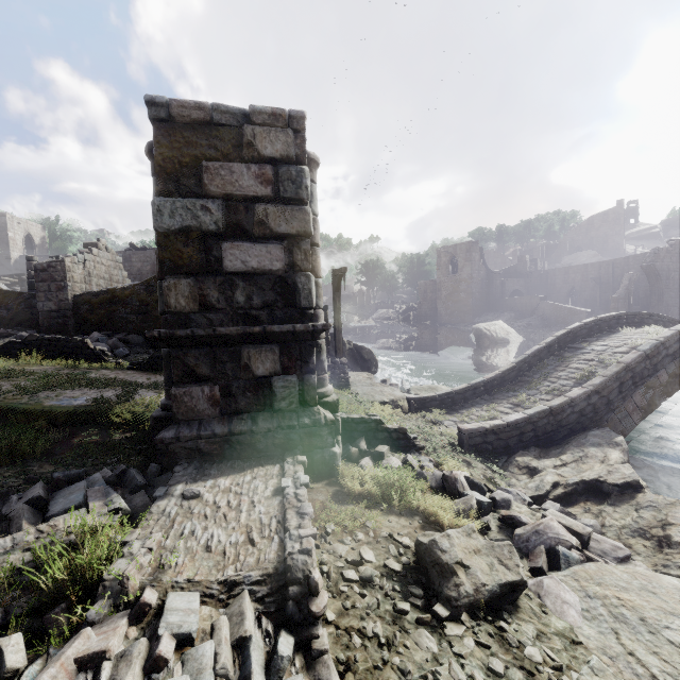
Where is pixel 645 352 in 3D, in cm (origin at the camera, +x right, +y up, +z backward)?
(934, -37, -1040)

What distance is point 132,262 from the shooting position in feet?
113

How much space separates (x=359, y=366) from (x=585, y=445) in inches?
560

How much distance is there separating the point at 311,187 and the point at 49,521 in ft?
21.2

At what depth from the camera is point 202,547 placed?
3.72 meters

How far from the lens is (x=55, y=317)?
1555cm

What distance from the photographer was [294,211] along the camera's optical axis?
6051 millimetres

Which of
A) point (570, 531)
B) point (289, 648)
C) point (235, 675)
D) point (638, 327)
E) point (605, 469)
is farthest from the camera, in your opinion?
point (638, 327)

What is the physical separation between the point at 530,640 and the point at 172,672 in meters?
3.37

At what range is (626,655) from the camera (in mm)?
3449

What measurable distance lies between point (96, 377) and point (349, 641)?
29.3 ft

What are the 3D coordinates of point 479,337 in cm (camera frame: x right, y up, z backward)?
(1325, 25, -3225)

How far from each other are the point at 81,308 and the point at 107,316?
117 cm

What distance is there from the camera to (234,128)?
5.81 meters

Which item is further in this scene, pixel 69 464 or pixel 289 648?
pixel 69 464

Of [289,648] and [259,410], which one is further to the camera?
[259,410]

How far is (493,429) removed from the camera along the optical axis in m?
9.59

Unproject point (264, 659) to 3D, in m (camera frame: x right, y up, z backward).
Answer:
(-0.59, -2.50, -2.66)

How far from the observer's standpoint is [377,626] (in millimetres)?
3338

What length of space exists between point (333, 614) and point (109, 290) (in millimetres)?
17308

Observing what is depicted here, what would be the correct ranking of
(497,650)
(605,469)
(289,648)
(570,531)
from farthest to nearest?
(605,469) → (570,531) → (497,650) → (289,648)

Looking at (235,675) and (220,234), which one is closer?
(235,675)

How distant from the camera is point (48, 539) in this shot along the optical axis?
140 inches
